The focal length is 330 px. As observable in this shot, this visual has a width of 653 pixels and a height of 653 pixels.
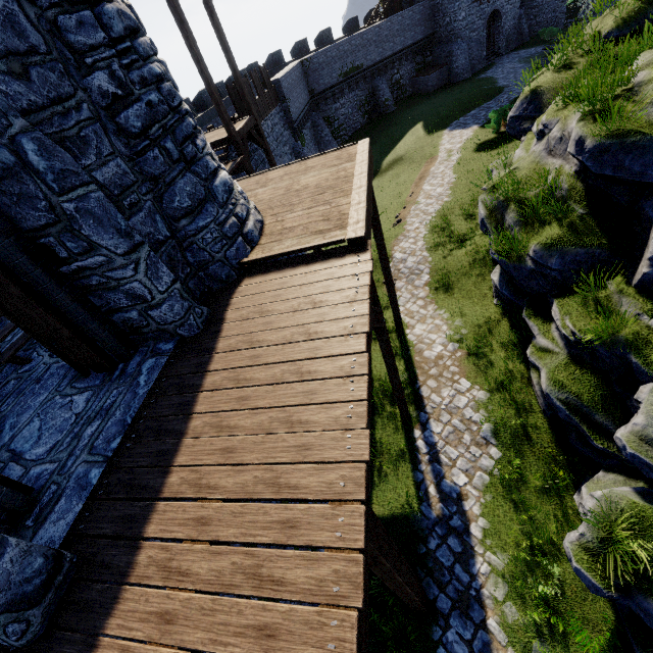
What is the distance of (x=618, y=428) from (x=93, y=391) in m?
8.86

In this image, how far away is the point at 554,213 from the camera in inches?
310

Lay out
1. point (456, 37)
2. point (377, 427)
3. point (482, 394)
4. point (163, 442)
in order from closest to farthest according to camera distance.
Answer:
1. point (163, 442)
2. point (482, 394)
3. point (377, 427)
4. point (456, 37)

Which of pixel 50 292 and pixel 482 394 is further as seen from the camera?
pixel 482 394

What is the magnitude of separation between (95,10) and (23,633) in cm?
673

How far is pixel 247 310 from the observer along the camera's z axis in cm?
507

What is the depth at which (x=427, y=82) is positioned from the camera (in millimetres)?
33125

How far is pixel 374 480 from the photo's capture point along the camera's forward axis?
27.7 feet

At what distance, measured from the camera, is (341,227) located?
5.74 metres

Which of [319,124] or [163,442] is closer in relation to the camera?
[163,442]

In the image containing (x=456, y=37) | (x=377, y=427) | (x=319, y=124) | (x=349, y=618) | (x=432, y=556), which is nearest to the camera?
(x=349, y=618)

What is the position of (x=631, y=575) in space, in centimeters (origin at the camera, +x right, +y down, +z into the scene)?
(416, 341, 446)

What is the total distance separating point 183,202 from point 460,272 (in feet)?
33.7

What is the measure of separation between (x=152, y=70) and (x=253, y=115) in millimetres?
11253

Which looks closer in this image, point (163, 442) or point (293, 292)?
point (163, 442)

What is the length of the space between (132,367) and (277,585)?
3724mm

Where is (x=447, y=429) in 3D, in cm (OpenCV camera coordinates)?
(317, 268, 855)

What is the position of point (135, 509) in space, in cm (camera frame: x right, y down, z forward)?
(-188, 180, 321)

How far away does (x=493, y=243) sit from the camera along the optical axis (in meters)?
9.31

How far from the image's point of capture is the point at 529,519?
22.5 feet

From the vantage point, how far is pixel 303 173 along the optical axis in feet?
27.8

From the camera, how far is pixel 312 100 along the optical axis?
93.9 ft

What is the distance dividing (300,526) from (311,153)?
3006 cm
